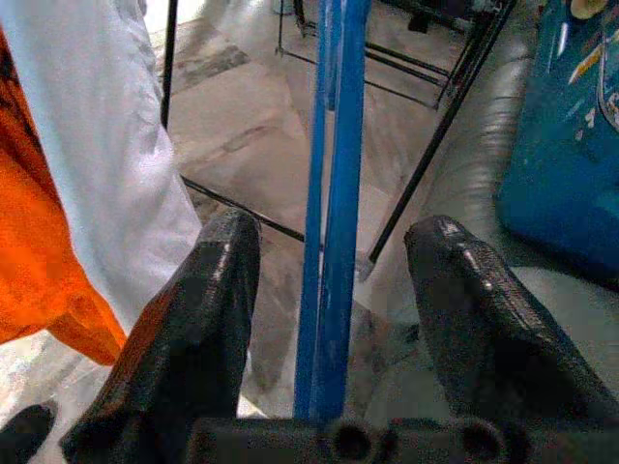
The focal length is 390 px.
I'd like the distance from the camera to the spot at (92, 253). Round it. Reply in plain English.
Maybe 7 inches.
Estimate how far from the lens the spot at (329, 280) is. Round it. Reply in plain English.
Roughly 3 inches from the viewpoint.
which is nearer, the spot at (592, 220) or the spot at (495, 320)
Reply in plain English.
The spot at (495, 320).
depth of the spot at (539, 235)
Round it. Reply in plain English.
It's roughly 15 inches from the lens.
At what distance from the camera does the spot at (6, 391) appear? Round it. Reply in plain English.
About 27 inches.
How far from the spot at (592, 220) is the spot at (539, 235)? Round it. Reply in plain English.
About 2 inches, straight-line.
Find the real distance, not the image one, between the spot at (446, 306) and the spot at (329, 280). Round it. Reply in plain English.
It comes to 1 inch.
What's the distance from my viewpoint to the spot at (446, 306)? Round it. Reply in plain English.
About 3 inches.
